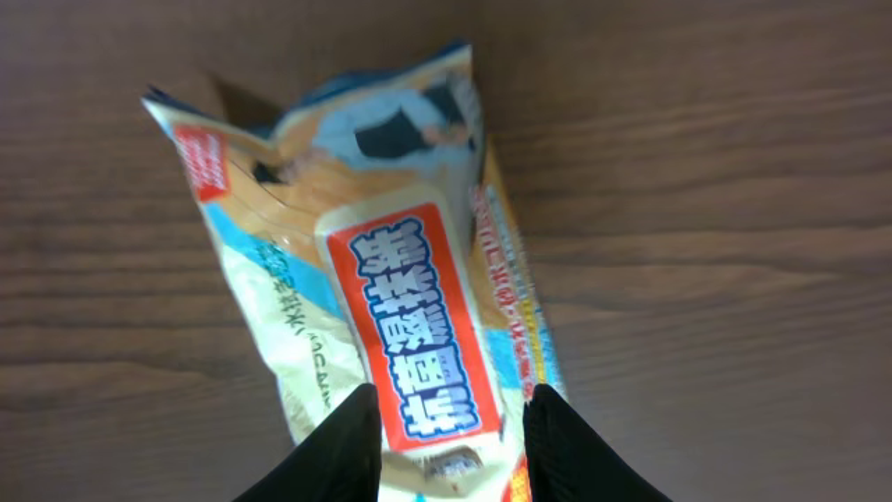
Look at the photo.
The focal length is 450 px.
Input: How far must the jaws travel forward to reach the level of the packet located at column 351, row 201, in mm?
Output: 75 mm
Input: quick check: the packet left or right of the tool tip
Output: Left
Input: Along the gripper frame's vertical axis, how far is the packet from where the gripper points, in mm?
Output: Up: 20 mm
